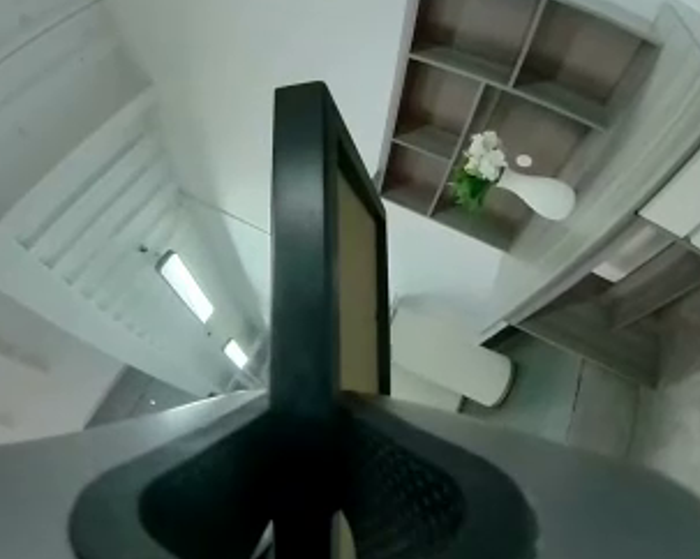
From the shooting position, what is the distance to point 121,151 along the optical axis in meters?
1.821

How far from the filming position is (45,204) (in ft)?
4.921

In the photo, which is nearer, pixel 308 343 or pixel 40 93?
pixel 308 343

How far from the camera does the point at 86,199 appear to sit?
176.2cm

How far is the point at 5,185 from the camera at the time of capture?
1.216 m

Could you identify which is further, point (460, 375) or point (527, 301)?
point (460, 375)

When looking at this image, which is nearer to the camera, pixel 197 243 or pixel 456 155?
pixel 456 155

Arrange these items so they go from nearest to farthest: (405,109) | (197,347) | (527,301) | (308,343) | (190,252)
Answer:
1. (308,343)
2. (527,301)
3. (405,109)
4. (190,252)
5. (197,347)

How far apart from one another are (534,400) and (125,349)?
2.860 metres

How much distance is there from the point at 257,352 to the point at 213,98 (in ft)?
14.424

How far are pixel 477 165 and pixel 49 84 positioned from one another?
6.367 feet

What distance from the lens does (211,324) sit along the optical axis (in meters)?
4.175

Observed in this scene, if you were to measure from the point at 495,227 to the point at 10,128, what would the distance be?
223.5cm

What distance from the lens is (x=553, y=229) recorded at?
2.989ft

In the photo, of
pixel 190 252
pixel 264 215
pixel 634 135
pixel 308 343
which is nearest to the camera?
pixel 308 343

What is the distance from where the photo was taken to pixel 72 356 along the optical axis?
174.69 inches

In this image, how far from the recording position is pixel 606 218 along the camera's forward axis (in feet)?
2.071

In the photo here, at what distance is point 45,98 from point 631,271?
2.612 metres

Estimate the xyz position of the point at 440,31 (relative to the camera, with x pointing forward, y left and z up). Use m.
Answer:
(0.812, -0.266, 0.680)

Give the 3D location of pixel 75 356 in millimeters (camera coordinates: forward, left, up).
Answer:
(4477, 4165, -1334)

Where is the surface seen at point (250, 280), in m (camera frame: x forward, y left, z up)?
(3.569, 1.037, -0.025)

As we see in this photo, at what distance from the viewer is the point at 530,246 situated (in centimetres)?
105.6

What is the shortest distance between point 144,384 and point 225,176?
553.1cm
